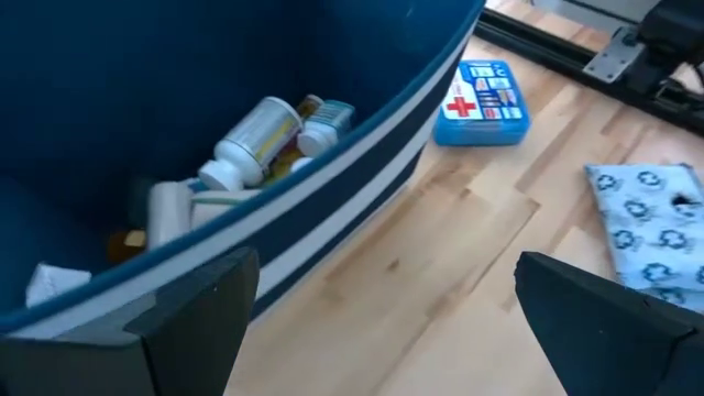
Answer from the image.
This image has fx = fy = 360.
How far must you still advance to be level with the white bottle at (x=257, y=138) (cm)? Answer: 31.4 centimeters more.
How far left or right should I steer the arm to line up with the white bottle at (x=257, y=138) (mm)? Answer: Close to 124 millimeters left.
